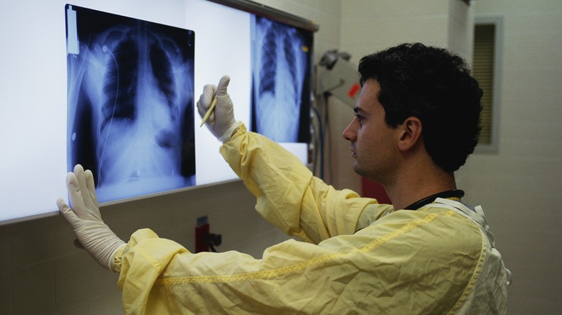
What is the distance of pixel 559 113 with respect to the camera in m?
3.14

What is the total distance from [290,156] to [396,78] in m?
0.48

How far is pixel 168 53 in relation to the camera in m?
1.32

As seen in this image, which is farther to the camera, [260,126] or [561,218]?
[561,218]

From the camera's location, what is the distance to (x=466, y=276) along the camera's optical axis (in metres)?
0.95

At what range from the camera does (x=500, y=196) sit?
3.32m

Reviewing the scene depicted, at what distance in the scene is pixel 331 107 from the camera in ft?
7.97

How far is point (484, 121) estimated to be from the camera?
337 cm

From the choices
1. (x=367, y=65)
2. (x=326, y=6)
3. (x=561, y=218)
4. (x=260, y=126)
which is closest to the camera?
(x=367, y=65)

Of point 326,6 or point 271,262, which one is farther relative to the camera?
point 326,6

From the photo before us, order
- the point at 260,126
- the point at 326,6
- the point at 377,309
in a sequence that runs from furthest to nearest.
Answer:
1. the point at 326,6
2. the point at 260,126
3. the point at 377,309

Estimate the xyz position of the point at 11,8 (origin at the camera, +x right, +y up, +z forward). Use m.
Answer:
(-0.56, 0.31, 0.95)

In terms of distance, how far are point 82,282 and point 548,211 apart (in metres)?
3.09

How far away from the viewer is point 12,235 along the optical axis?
1.06m

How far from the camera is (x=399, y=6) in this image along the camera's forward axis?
93.8 inches

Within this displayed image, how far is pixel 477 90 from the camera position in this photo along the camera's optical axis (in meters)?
1.16

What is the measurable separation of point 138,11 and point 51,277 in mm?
716

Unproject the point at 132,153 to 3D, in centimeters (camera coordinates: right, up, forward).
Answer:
(-40, 1, 124)

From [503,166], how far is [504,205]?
0.28 meters

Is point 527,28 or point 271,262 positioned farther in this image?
point 527,28

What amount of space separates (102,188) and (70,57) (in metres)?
0.33

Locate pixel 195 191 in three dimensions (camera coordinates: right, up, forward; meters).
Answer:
(-0.29, -0.12, 1.59)

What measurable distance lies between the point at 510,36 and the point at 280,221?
2.64m
